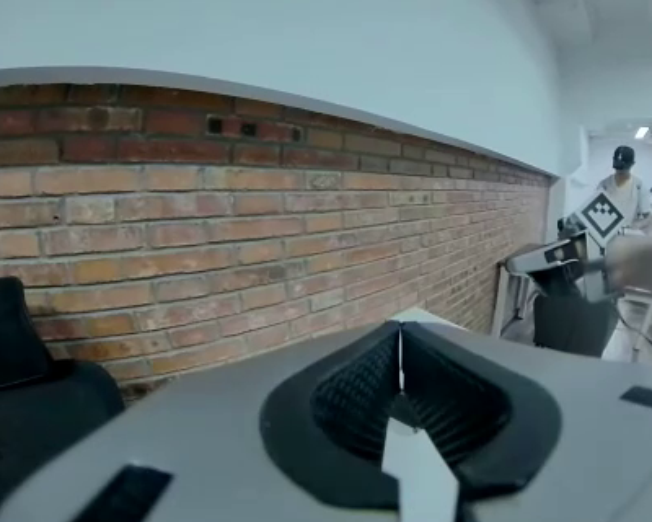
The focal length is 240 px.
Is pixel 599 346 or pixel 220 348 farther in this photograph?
pixel 599 346

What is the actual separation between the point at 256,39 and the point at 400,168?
0.597m

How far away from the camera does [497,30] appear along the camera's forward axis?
69.4 cm

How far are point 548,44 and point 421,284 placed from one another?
9.445 feet

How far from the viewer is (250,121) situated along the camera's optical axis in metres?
0.521

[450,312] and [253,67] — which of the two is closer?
[253,67]

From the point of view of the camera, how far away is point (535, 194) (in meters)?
1.707

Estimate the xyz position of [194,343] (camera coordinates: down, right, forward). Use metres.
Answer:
(0.203, -0.318, 0.599)

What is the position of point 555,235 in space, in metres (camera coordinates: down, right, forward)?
(-0.166, 2.646, 2.095)

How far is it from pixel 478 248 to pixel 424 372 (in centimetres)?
138.6

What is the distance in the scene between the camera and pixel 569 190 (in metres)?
1.895

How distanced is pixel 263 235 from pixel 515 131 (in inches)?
54.78

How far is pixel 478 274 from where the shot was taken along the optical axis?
128.2cm

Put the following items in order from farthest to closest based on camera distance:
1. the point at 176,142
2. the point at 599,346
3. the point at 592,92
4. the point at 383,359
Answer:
the point at 592,92 → the point at 599,346 → the point at 176,142 → the point at 383,359

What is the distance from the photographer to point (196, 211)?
529 millimetres

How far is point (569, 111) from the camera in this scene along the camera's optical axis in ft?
5.155

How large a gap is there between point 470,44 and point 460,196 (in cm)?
69.3

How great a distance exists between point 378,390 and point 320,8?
64.4 centimetres

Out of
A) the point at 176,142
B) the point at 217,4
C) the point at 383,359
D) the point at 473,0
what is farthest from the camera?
the point at 473,0

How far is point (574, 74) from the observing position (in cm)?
135.7

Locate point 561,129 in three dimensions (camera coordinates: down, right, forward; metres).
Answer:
(-1.422, 2.668, 1.708)

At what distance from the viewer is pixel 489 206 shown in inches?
47.06

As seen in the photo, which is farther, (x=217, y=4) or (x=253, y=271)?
(x=253, y=271)
